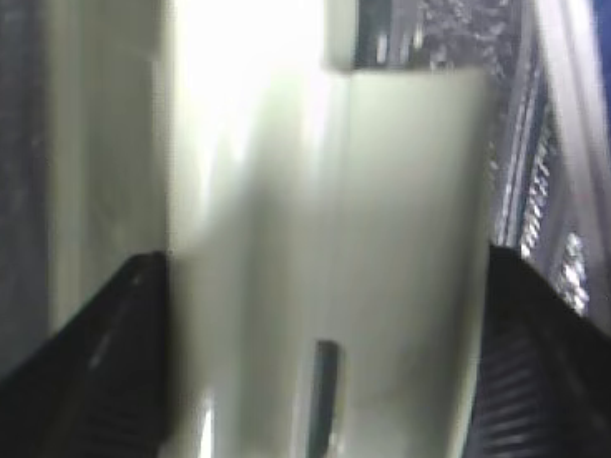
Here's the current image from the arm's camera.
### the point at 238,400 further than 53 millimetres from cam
yep

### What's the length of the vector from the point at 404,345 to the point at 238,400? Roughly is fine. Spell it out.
twenty-two millimetres

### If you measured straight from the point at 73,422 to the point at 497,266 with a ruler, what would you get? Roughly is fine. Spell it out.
fifty-eight millimetres

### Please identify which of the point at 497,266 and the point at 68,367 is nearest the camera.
the point at 68,367

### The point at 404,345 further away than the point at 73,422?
yep

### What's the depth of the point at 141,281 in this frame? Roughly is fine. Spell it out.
one hundred seven millimetres

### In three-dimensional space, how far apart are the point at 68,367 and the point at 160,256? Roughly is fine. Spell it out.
thirty millimetres

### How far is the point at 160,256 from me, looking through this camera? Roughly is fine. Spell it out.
one hundred sixteen millimetres

